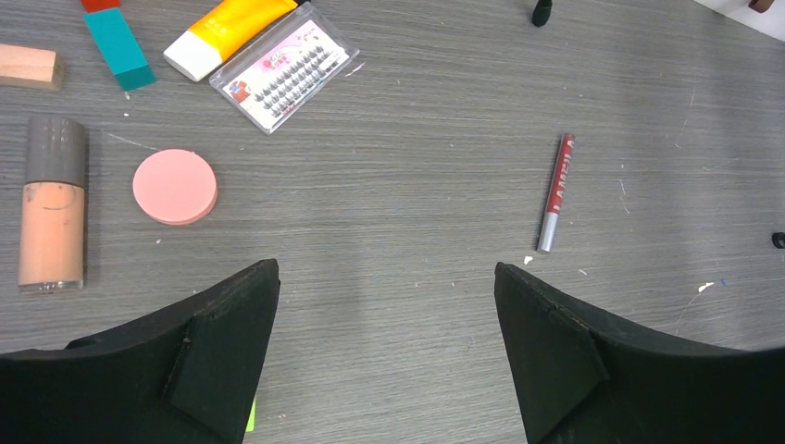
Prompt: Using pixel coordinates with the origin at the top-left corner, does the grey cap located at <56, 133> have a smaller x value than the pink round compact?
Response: yes

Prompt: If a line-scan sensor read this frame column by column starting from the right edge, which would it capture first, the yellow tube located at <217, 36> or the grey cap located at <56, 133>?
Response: the yellow tube

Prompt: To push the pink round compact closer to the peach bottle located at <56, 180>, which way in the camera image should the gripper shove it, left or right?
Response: left

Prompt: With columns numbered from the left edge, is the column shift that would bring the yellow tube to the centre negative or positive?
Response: positive

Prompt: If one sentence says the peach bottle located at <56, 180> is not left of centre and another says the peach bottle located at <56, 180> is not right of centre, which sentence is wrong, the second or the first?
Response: the first

